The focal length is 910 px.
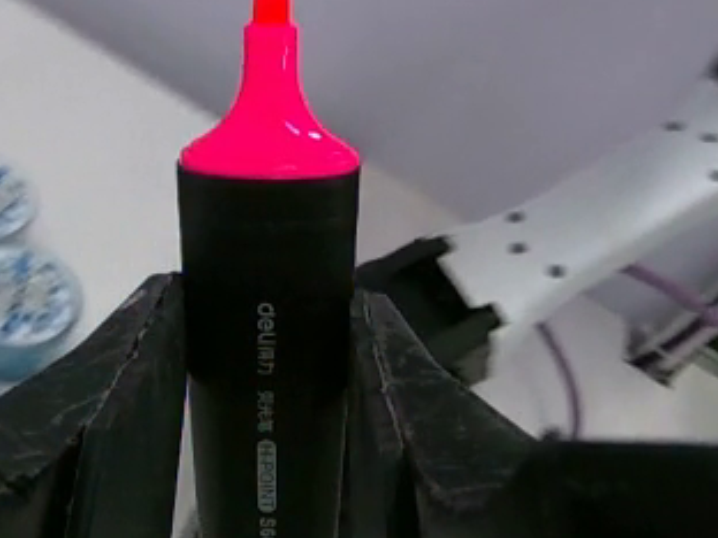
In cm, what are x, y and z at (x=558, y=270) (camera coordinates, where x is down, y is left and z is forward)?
(0.0, -10.1, 47.0)

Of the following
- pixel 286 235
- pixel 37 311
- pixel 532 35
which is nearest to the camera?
pixel 286 235

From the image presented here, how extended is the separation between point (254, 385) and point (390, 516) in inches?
4.50

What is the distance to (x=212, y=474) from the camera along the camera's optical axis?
0.346 feet

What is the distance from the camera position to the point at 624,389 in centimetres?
75.9

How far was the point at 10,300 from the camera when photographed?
422 mm

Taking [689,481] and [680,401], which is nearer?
[689,481]

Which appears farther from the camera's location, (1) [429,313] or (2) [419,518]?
(1) [429,313]

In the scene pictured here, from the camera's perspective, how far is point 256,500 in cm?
15.4

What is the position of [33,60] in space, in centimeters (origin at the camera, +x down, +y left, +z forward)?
(-15.6, 24.5, 65.7)

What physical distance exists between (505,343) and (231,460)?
1.075 feet

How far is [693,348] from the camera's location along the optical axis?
2.515 feet

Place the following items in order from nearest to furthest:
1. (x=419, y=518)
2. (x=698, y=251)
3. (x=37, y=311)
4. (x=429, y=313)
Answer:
(x=419, y=518) < (x=37, y=311) < (x=429, y=313) < (x=698, y=251)

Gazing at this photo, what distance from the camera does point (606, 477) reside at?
0.036 m

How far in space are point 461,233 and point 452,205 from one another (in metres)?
0.313

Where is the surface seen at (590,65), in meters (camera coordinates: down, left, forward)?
(-0.155, -0.174, 0.687)

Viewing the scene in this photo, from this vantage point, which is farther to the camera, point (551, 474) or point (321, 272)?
point (321, 272)

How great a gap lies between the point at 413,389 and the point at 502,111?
0.646 metres

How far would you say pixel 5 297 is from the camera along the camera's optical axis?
0.421m

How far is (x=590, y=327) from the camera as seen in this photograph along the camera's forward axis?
30.94 inches

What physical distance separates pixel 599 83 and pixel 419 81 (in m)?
0.138

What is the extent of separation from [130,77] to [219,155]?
611 mm

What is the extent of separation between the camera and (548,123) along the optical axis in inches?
28.41
